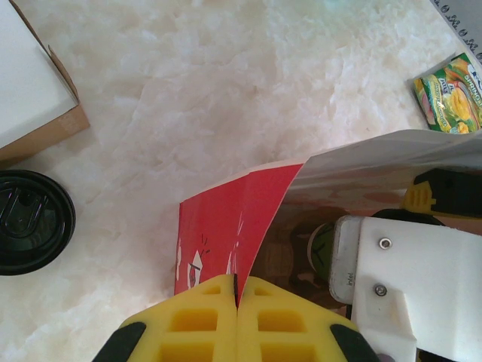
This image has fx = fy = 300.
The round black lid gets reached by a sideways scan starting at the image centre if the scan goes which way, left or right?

Left.

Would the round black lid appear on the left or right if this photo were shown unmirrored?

Left.

